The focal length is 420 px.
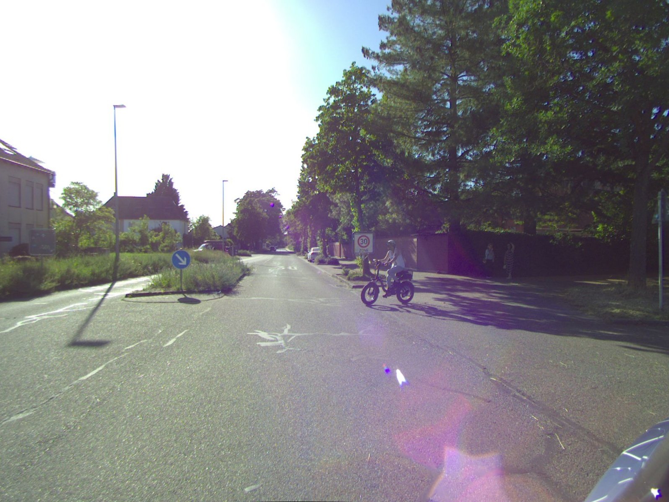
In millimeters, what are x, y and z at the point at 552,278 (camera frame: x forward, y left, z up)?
(18801, -9382, -1138)

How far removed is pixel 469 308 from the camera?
36.0 feet

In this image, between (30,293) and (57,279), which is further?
(57,279)

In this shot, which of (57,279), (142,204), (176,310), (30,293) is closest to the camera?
(176,310)

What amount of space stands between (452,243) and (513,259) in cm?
297

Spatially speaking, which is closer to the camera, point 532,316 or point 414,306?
point 532,316

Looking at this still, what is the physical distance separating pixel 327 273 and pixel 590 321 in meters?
14.9

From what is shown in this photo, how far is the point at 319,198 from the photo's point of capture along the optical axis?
35.2 m

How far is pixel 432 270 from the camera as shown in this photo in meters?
22.1

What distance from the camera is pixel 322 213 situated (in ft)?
114

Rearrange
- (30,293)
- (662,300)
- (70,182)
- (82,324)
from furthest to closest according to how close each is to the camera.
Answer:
(70,182)
(30,293)
(662,300)
(82,324)

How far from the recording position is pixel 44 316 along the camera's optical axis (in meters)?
8.42

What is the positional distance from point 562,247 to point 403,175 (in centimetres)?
1204

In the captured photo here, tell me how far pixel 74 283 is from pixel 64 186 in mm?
16553

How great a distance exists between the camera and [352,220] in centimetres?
2250

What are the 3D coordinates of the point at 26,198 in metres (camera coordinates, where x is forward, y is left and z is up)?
(25.99, 20.43, 3.33)

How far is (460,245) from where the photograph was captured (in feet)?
70.4

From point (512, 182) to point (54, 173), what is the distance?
2996 cm

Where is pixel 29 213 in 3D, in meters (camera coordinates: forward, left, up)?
(26.28, 20.40, 2.43)

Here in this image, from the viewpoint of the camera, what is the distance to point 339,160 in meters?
18.0

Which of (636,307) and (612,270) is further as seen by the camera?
(612,270)

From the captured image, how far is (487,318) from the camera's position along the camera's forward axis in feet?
29.9

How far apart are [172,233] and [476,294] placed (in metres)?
55.8
